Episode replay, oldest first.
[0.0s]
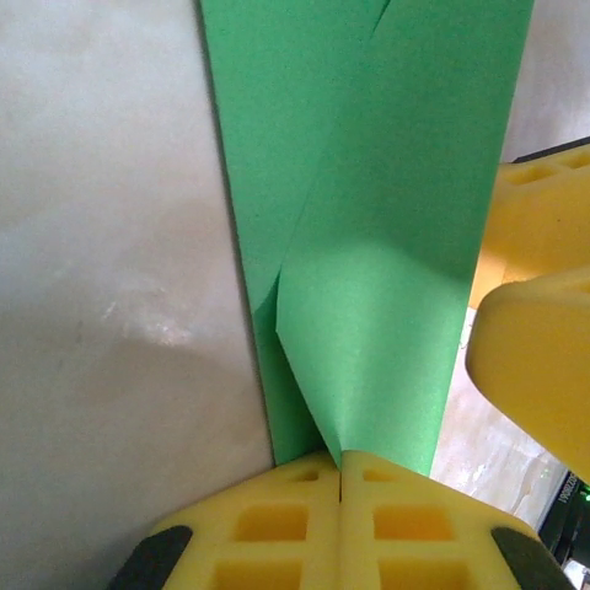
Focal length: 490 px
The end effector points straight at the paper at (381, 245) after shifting 0.007 m right and 0.044 m up.
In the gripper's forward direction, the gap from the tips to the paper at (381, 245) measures 0.009 m.
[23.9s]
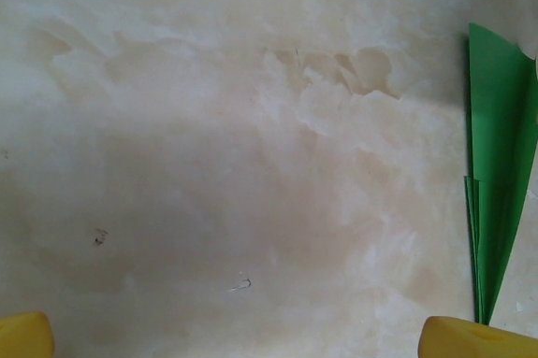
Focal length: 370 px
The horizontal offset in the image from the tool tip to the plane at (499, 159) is 0.165 m right.
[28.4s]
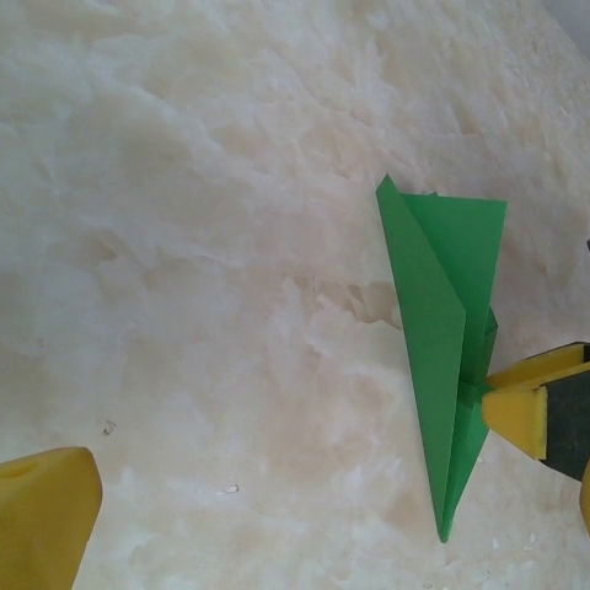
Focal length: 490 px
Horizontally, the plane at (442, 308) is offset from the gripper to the right.
